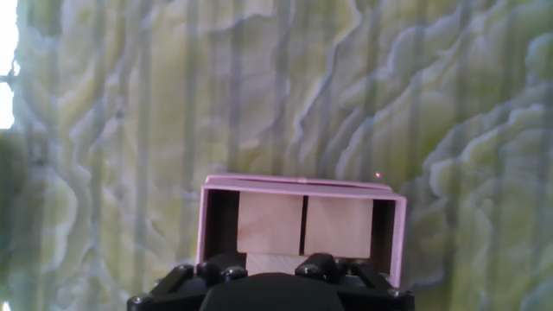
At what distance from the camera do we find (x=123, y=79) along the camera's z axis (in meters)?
0.34

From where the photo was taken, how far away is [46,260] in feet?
1.15

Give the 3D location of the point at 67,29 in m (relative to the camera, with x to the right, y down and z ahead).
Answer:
(-0.183, -0.106, 0.340)

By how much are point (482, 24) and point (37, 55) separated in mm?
389

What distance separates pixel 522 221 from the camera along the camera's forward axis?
1.162ft

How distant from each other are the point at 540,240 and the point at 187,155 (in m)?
0.33

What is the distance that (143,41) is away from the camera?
13.44 inches

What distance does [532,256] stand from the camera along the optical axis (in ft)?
1.17

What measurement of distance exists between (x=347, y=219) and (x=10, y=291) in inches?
12.20

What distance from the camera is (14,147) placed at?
1.133 ft

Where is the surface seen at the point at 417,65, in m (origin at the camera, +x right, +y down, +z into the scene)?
(0.122, -0.076, 0.345)

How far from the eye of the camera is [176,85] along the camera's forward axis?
1.129 ft

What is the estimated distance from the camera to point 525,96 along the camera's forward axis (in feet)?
1.14

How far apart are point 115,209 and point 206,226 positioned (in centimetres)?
11.2

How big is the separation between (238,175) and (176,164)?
64mm

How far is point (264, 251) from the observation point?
0.963 ft

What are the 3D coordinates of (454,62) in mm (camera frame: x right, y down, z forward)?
(155, -79, 346)

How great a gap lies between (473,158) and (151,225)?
0.29m
